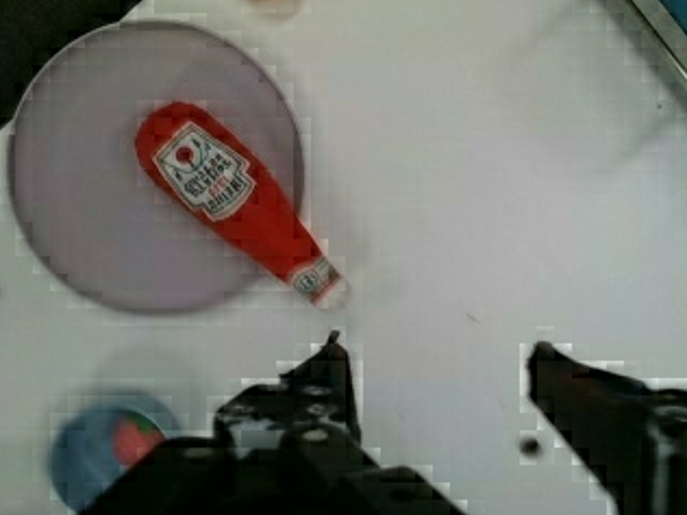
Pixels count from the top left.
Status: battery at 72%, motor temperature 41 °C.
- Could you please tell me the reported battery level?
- 72%
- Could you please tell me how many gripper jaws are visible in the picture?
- Two
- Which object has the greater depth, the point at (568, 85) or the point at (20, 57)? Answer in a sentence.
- Between the point at (20, 57) and the point at (568, 85), the one that lies farther from the camera is the point at (20, 57).
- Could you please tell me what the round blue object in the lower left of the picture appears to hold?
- It appears to hold a small red object with a bit of green.
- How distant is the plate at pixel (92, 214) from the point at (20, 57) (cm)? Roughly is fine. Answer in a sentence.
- The segment joining the point at (20, 57) and the plate at pixel (92, 214) has a length of 88 centimeters.
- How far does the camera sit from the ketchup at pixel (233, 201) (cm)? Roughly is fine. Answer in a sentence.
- The depth of the ketchup at pixel (233, 201) is 51 centimeters.
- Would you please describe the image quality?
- Low resolution, blurry, with blocky compression artifacts
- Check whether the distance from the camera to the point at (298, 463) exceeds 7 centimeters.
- yes
